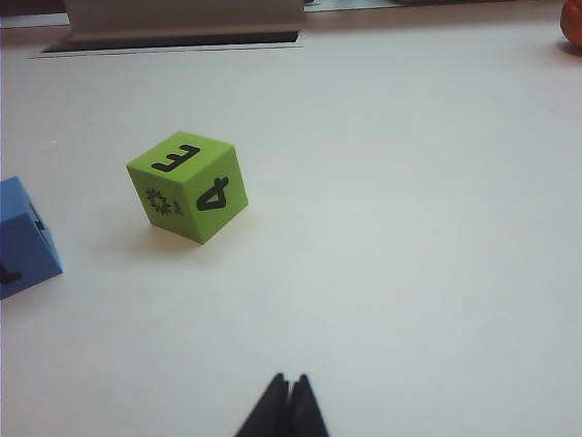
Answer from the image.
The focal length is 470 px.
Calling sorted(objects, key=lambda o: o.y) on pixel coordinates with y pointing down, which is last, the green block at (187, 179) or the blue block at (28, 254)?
the blue block
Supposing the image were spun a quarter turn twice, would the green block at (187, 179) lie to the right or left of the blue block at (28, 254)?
left
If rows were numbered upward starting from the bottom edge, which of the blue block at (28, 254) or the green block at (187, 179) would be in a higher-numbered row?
the green block
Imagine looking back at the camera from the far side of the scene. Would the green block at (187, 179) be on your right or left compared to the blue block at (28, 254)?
left
